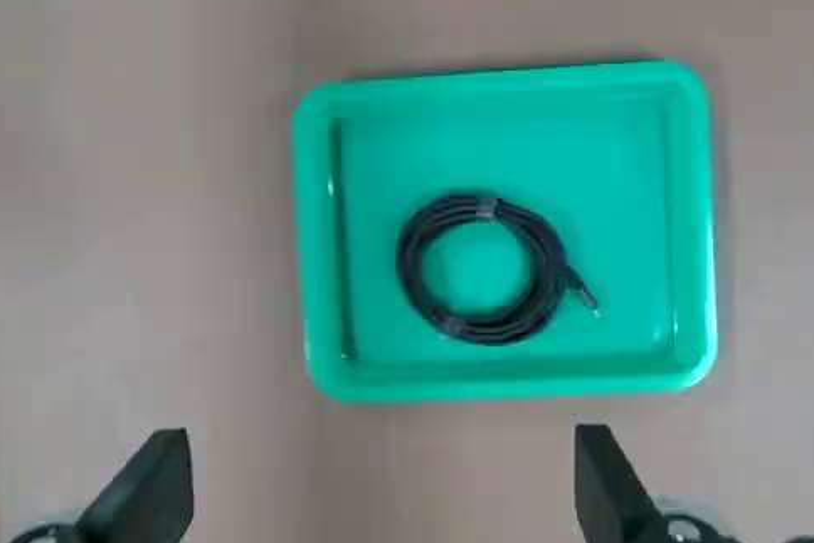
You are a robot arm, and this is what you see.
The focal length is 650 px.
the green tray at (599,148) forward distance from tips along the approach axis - 40.1 cm
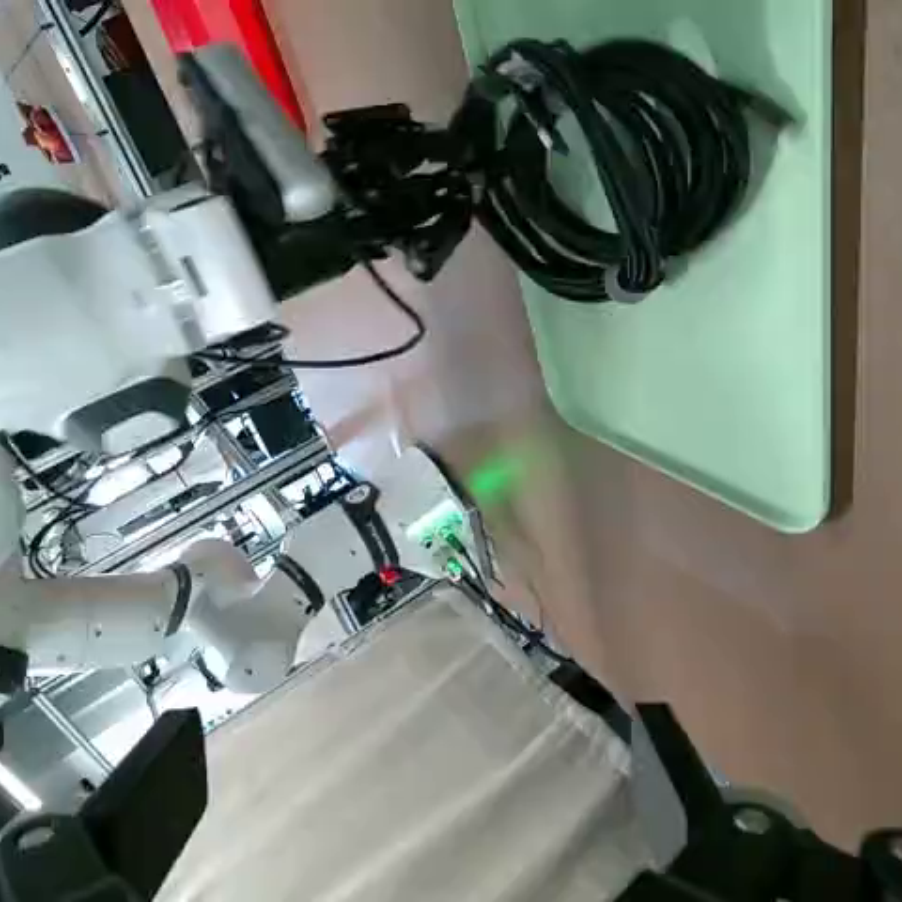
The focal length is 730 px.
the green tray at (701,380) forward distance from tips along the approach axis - 33.0 cm
